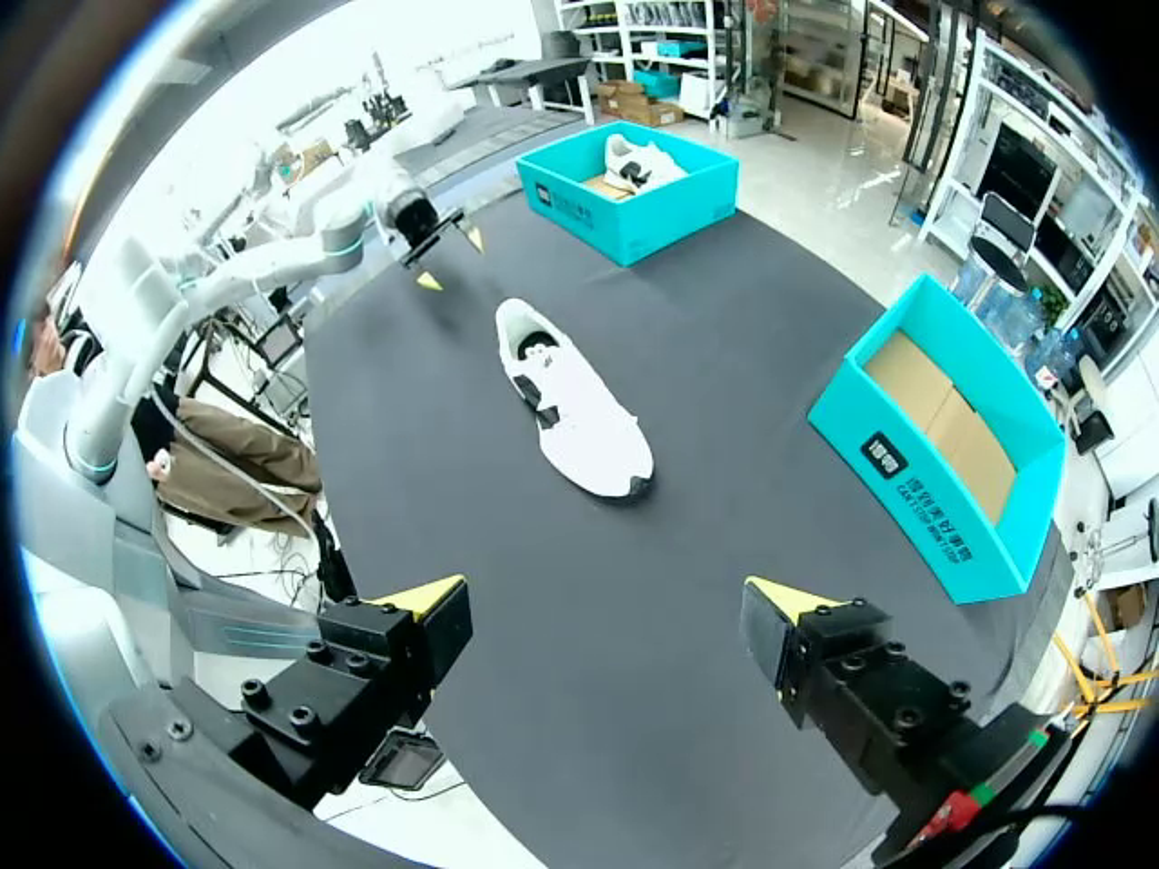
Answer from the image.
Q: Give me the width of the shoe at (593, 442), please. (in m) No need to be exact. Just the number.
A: 0.09
